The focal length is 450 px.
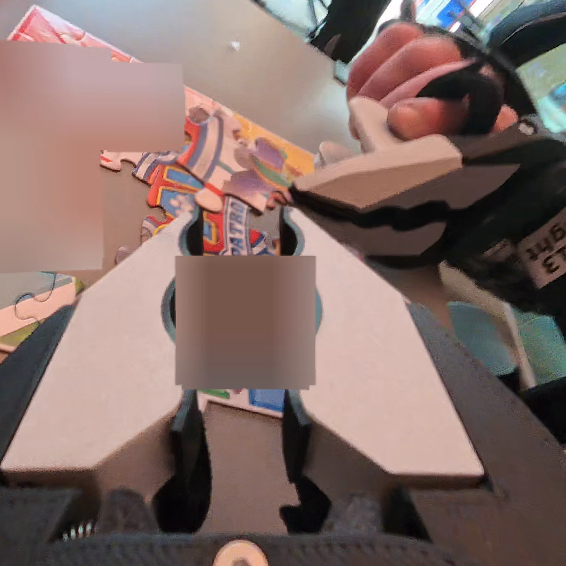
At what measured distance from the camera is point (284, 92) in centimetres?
41.6

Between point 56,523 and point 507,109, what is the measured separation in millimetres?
238

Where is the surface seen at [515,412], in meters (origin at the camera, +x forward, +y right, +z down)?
(0.076, 0.036, 0.020)

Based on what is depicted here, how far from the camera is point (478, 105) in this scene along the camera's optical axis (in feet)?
0.62

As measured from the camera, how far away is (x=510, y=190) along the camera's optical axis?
0.21m

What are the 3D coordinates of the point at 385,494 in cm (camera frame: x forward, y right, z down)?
(6.5, 1.4, 2.9)

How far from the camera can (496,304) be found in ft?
2.56

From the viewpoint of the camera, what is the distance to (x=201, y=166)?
28.3 centimetres

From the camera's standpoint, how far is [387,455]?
6.8 centimetres

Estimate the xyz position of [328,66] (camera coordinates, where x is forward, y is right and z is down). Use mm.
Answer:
(526, 51, -259)

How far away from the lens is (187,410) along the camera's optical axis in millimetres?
72

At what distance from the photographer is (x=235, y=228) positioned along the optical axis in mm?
272

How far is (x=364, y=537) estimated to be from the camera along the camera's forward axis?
5.5 centimetres
